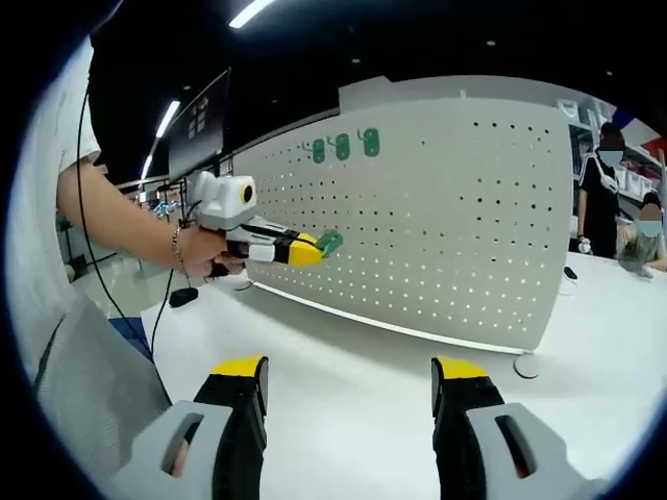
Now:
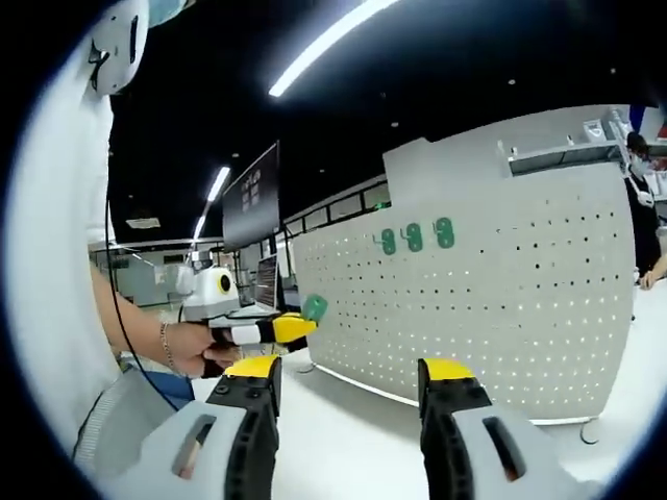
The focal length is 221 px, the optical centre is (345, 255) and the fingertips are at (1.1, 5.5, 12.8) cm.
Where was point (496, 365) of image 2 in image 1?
[434, 291]
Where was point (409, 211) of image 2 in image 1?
[353, 122]
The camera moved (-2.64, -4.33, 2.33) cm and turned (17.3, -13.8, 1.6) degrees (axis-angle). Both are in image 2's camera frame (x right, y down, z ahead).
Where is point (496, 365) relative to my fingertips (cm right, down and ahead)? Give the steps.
In image 1: (434, 291)
Lens distortion: too large to triangulate
Depth by eye ~ 23.5 cm
Right of the camera ~ 21.8 cm
Down from the camera ~ 15.8 cm
Offset = (right, down, depth) - fingertips = (21.8, 15.8, 23.5) - (1.1, 5.5, 12.8) = (20.7, 10.3, 10.7) cm
Between the fingers? no
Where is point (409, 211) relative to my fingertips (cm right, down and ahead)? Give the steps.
In image 1: (353, 122)
Lens distortion: too large to triangulate
Depth by eye ~ 33.4 cm
Right of the camera ~ 10.0 cm
Down from the camera ~ -6.9 cm
Offset = (right, down, depth) - fingertips = (10.0, -6.9, 33.4) - (1.1, 5.5, 12.8) = (8.9, -12.4, 20.6) cm
Between the fingers? no
